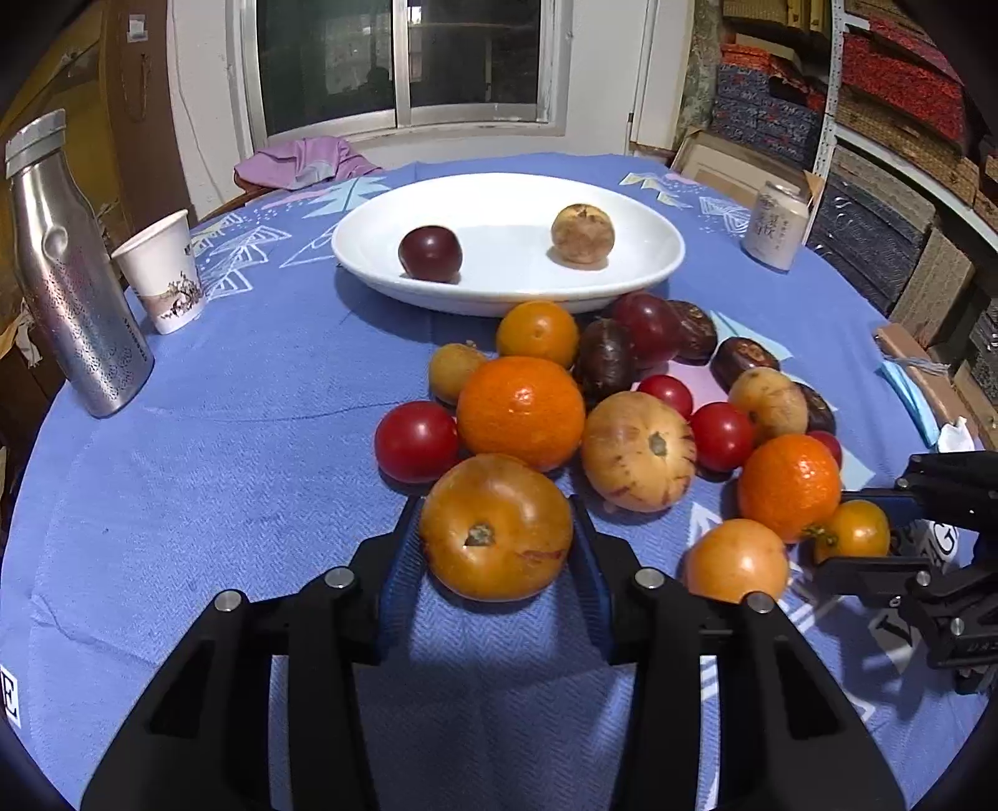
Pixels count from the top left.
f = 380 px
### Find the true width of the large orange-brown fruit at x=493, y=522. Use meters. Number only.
0.042

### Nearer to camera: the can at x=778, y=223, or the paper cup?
paper cup

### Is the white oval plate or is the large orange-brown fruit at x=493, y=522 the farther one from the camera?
white oval plate

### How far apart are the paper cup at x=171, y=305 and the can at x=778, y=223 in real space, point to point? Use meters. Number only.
0.557

